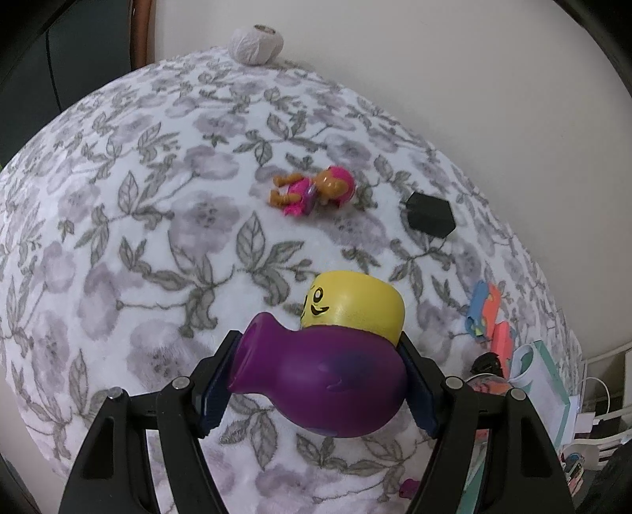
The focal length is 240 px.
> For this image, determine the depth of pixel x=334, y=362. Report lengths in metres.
Approximately 0.07 m.
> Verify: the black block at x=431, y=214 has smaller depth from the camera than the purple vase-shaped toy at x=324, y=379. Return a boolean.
False
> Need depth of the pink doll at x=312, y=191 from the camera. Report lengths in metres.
Approximately 0.20 m.
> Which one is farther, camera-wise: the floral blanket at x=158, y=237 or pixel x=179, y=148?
Pixel x=179, y=148.
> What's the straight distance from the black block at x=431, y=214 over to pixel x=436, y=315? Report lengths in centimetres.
Approximately 11 cm.
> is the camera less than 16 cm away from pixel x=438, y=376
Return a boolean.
True
